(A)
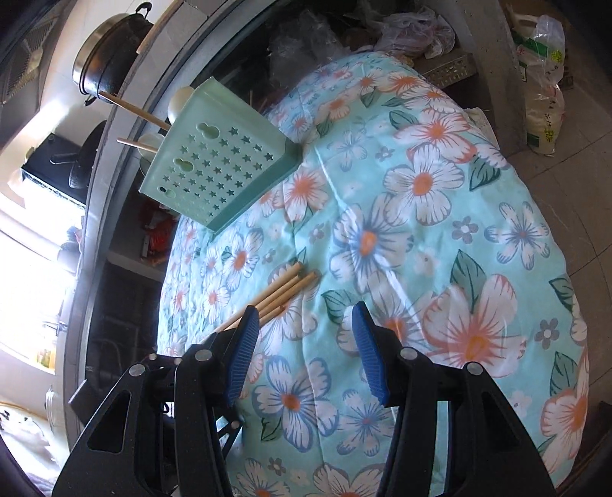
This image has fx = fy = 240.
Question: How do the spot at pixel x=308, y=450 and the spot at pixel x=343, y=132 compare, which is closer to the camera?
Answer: The spot at pixel x=308, y=450 is closest.

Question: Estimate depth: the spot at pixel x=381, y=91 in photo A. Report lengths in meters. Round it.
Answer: Looks like 0.21 m.

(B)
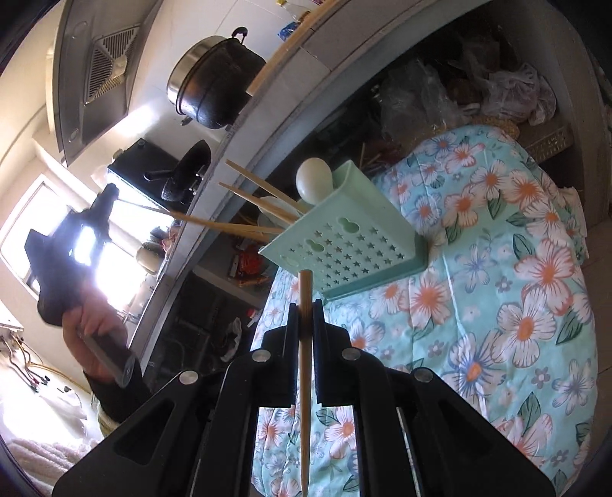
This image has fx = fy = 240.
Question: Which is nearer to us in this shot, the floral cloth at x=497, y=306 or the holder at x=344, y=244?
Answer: That's the floral cloth.

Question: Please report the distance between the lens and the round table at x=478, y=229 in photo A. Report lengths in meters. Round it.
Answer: The camera is 0.12 m from the round table at x=478, y=229 in photo A.

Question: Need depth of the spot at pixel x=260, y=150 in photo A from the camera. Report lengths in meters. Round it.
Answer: I'd say 0.24 m.

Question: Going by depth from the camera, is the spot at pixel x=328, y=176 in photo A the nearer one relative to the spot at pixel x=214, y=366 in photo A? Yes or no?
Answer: no

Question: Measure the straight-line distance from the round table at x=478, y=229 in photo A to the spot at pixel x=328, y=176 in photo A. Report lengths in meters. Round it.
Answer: Straight line: 0.14 m.

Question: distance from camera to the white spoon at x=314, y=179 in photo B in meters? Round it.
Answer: That's 0.27 m.

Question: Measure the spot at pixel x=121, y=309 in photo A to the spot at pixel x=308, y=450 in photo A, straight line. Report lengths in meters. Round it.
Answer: Best guess: 1.55 m.

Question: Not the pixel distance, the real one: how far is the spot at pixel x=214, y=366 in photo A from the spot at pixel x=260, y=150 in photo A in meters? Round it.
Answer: roughly 0.23 m

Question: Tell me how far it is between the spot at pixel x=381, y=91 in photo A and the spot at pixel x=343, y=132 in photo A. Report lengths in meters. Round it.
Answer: Approximately 0.07 m.

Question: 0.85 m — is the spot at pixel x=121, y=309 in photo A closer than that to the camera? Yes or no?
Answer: no

